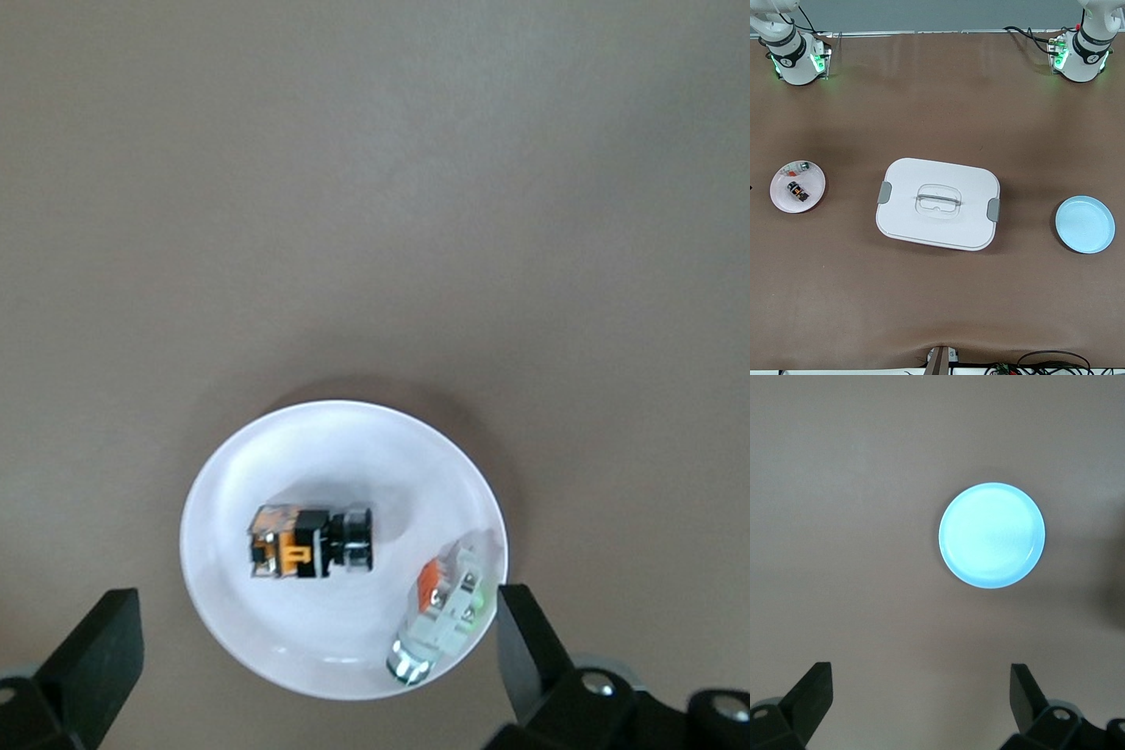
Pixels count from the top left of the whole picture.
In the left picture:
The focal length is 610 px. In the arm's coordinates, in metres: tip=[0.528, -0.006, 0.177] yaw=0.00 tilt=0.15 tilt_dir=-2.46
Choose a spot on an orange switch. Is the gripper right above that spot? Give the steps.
Orange switch: pixel (310, 541)
Spot straight below the gripper: (372, 418)
Gap right in the image ≈ -0.031 m
Gap up in the image ≈ -0.061 m
Image right, in the arm's axes = (cos(yaw), sin(yaw)) = (cos(0.00), sin(0.00)) = (1.000, 0.000)
Image up, in the arm's axes = (-sin(yaw), cos(yaw)) = (0.000, 1.000)
Move = gap right * image right + gap up * image up = -0.031 * (1.000, 0.000) + (-0.061) * (0.000, 1.000) = (-0.031, -0.061) m
Target = tip + move = (0.528, -0.006) + (-0.031, -0.061) = (0.497, -0.067) m
Distance to move = sqrt((-0.031)^2 + (-0.061)^2) = 0.068 m
Lined up (within 0.02 m)? 0.068 >= 0.02, so no
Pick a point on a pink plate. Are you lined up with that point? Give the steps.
Pink plate: pixel (222, 486)
Spot straight below the gripper: (372, 418)
Gap right in the image ≈ -0.087 m
Gap up in the image ≈ -0.043 m
Image right, in the arm's axes = (cos(yaw), sin(yaw)) = (cos(0.00), sin(0.00)) = (1.000, 0.000)
Image up, in the arm's axes = (-sin(yaw), cos(yaw)) = (0.000, 1.000)
Move = gap right * image right + gap up * image up = -0.087 * (1.000, 0.000) + (-0.043) * (0.000, 1.000) = (-0.087, -0.043) m
Target = tip + move = (0.528, -0.006) + (-0.087, -0.043) = (0.441, -0.049) m
Distance to move = sqrt((-0.087)^2 + (-0.043)^2) = 0.097 m
Lined up (within 0.02 m)? 0.097 >= 0.02, so no
